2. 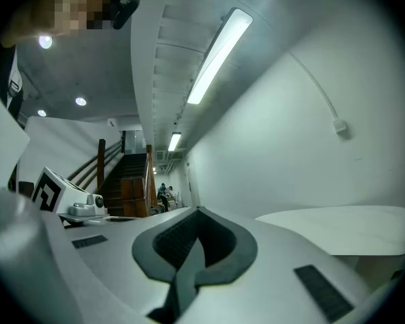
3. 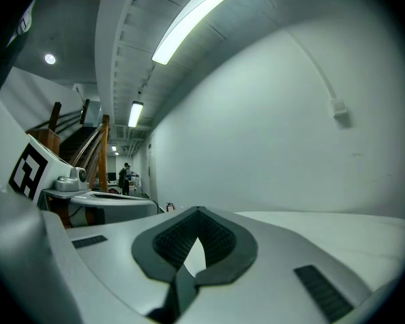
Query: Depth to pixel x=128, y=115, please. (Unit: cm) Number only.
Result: 234
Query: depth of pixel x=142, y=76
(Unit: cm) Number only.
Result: 126
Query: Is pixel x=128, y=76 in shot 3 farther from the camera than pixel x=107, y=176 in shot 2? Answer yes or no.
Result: no
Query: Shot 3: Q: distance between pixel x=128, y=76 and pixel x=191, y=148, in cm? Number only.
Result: 164
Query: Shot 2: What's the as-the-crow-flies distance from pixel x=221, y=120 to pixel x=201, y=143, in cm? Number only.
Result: 97
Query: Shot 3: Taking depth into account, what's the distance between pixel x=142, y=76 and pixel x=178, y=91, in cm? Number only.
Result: 68
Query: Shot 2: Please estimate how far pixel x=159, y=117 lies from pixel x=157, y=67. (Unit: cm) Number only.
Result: 111
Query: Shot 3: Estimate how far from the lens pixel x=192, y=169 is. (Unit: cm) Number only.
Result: 133
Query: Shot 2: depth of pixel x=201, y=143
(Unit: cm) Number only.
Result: 254
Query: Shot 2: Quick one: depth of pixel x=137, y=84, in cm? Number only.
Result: 88
